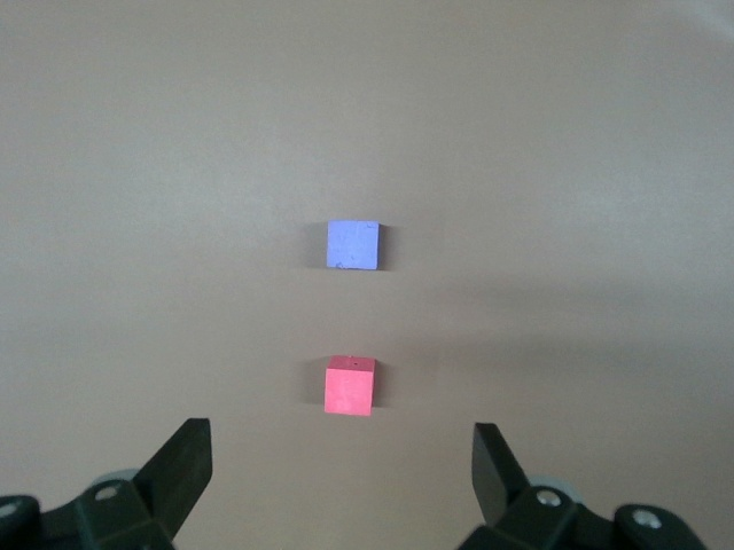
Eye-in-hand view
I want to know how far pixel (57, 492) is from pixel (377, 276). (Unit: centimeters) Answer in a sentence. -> The actual distance between pixel (57, 492) and pixel (377, 276) is close to 58.0 cm.
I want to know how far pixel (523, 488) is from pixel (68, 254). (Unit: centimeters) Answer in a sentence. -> The actual distance between pixel (523, 488) and pixel (68, 254) is close to 69.6 cm.
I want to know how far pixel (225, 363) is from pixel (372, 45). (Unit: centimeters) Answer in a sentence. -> The actual distance between pixel (225, 363) and pixel (372, 45) is close to 47.7 cm.
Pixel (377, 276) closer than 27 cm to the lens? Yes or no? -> No.
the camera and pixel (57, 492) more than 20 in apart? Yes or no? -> Yes.
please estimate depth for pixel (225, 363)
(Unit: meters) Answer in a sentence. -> The camera is separated from pixel (225, 363) by 0.630 m.
